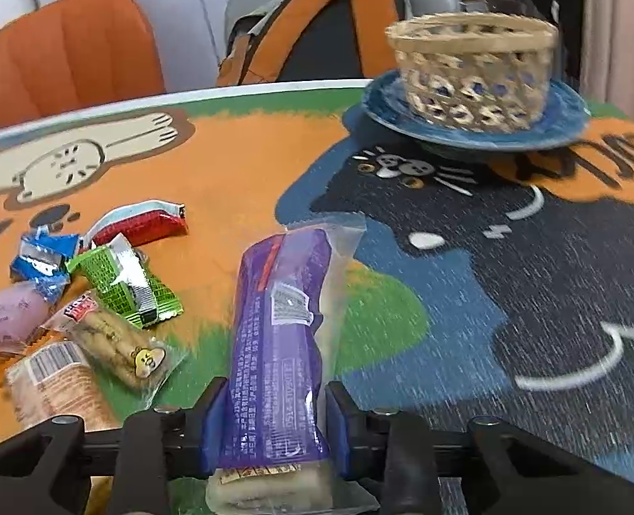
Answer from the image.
The long purple-wrapped bar at x=278, y=340 or the red packet at x=143, y=222, which one's closer?
The long purple-wrapped bar
the camera and the green packet at x=127, y=285 more than 0.5 m apart? Yes or no?
No
how about the blue plate at x=570, y=114, is it farther than 0.2 m from the camera
Yes or no?
Yes
From the camera, how far is the cracker pack at x=61, y=384? [meters]
Approximately 0.162 m
Which one is more in the foreground, the cat-print table mat at x=545, y=265 or point x=34, y=112?
The cat-print table mat at x=545, y=265
